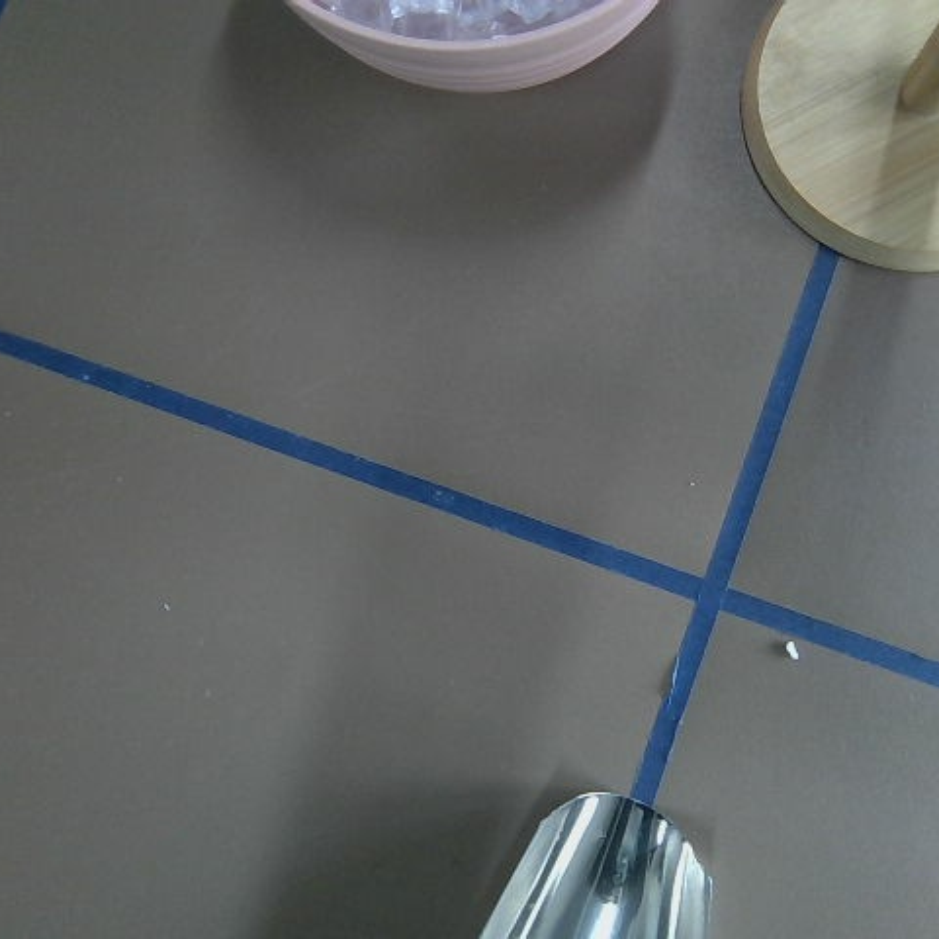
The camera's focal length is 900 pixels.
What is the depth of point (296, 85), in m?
0.41
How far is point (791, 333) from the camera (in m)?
0.39
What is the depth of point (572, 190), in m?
0.40
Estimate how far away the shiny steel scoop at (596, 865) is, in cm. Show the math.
Actual size: about 7.3 cm
Edge pixels: (519, 865), (701, 865)
Size in the image = 701 - 519 = 182 px
Distance = focal length * actual size / size in the image = 900 * 7.3 / 182 = 36.1 cm
